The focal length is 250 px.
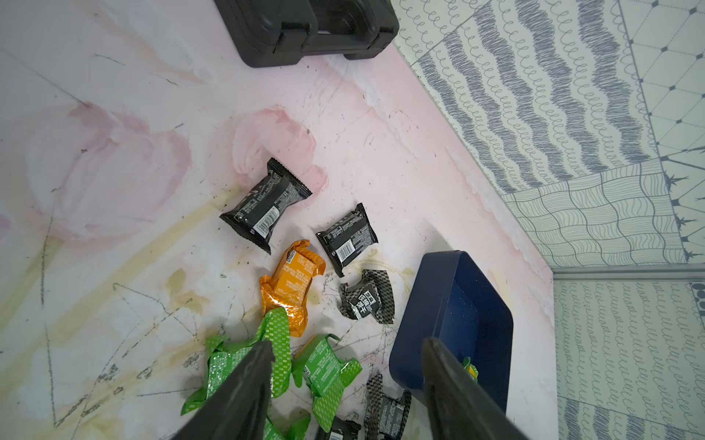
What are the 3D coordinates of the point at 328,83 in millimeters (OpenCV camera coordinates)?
(-25, -167, 337)

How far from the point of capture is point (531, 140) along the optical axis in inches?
20.87

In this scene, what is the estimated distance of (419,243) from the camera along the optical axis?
0.40 metres

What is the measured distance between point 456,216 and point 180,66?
1.519 ft

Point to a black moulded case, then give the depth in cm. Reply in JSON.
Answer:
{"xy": [304, 26], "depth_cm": 24.9}

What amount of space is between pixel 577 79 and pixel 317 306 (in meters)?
0.55

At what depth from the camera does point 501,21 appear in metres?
0.40

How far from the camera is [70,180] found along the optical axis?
0.559ft

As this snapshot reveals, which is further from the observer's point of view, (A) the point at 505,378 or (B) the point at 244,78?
(A) the point at 505,378

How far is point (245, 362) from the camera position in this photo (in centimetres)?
8.0

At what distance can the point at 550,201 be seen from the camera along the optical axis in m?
0.63

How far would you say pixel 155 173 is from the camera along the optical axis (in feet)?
0.66

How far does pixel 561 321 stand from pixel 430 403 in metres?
0.95

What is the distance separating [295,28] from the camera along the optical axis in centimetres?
24.3

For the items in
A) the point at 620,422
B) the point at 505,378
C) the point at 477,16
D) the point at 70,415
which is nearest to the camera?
the point at 70,415

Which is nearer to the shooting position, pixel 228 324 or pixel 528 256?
pixel 228 324

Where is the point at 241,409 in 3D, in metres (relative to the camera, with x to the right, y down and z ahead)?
(-0.031, 0.053, 0.071)
